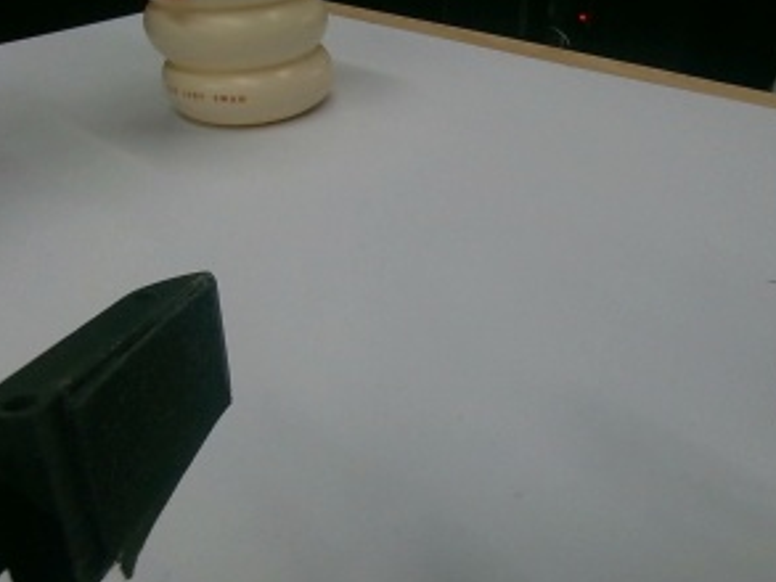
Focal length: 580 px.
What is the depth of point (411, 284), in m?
0.222
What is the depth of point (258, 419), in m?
0.171
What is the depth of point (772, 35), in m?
1.427
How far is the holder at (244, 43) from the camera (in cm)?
31.6
